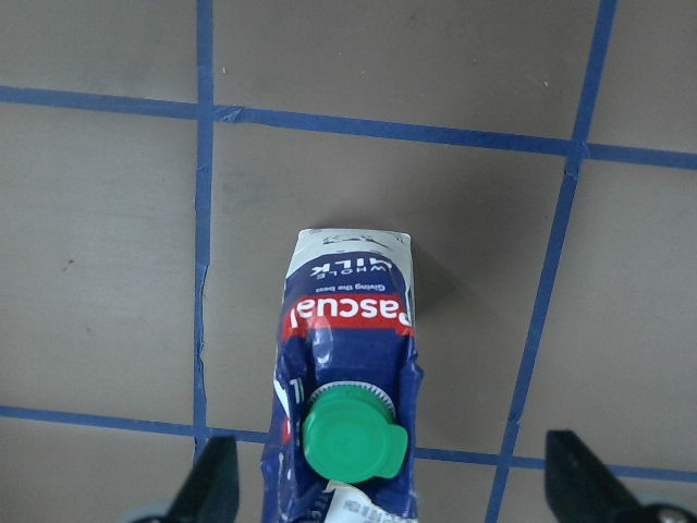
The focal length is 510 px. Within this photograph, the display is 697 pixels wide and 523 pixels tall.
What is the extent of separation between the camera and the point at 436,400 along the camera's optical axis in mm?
378

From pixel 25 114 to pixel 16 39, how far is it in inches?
1.77

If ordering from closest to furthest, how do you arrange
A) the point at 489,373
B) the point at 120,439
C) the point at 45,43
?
the point at 45,43 < the point at 489,373 < the point at 120,439

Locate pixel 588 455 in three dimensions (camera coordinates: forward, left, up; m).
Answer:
(0.127, -0.060, -0.049)

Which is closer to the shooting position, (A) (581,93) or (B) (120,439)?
(A) (581,93)

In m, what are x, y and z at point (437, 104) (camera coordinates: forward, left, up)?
(0.315, -0.054, 0.098)

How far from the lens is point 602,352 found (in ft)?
1.191

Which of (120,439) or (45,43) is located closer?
(45,43)

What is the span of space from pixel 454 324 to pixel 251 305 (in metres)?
0.145

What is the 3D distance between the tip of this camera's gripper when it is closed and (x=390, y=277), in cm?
6.7

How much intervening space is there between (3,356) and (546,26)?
0.438 metres

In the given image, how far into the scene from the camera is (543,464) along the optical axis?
15.47 inches

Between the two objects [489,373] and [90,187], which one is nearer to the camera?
[90,187]

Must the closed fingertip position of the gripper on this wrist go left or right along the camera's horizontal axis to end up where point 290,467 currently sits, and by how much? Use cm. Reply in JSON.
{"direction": "left", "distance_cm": 3.2}

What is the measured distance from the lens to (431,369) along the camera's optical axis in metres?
0.371

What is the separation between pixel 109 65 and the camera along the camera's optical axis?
1.028 feet

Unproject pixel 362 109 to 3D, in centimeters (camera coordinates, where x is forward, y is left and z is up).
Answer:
(31.7, -0.7, 9.5)

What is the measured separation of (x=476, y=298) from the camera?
1.157 feet

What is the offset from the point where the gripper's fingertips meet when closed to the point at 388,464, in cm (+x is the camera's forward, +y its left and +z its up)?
(0.7, -0.1, -0.9)

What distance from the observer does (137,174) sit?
1.094 ft

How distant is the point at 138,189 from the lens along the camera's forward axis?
33.6 cm

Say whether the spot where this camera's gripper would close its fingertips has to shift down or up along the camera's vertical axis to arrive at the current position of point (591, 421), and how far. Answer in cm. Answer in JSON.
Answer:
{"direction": "down", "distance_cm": 6.2}

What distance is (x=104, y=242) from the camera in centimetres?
34.8

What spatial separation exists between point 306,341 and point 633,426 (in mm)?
320

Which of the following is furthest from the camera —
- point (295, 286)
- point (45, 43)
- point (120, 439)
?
point (120, 439)

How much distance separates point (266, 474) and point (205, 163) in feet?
0.667

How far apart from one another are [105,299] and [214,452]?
0.879 ft
